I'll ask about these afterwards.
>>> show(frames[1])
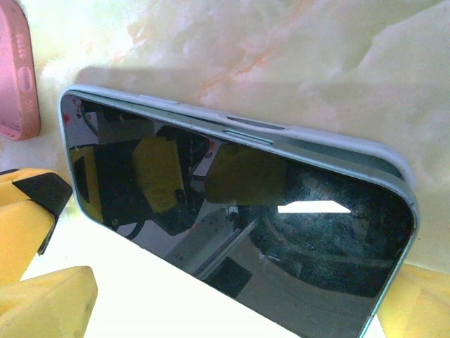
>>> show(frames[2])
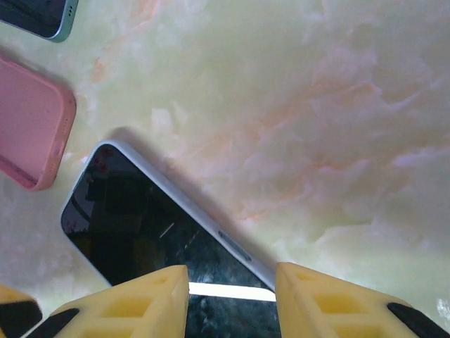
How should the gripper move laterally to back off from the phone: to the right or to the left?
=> right
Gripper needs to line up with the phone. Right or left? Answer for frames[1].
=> right
